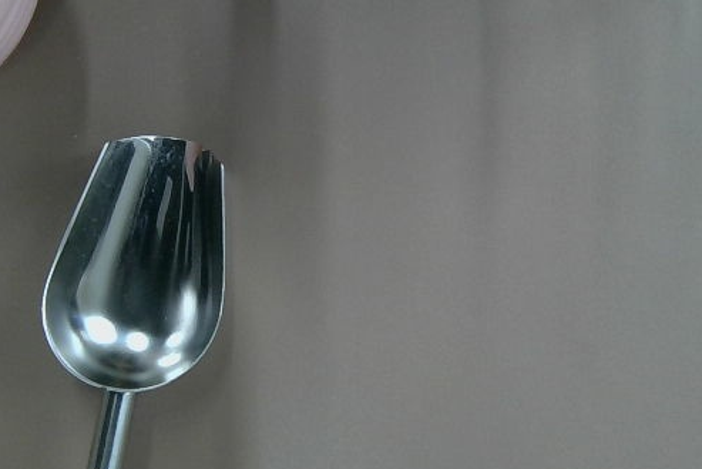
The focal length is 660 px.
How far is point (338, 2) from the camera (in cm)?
39.4
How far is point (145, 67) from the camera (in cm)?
39.5
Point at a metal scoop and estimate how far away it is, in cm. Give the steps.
Location: (140, 277)
Edges: (41, 315), (182, 373)
Span in pixels = √((182 - 41)² + (373 - 315)²) = 152 px
True span ≈ 8.3 cm
Depth = focal length × true span / span in pixels = 660 × 8.3 / 152 = 36.0 cm
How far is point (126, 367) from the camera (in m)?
0.360
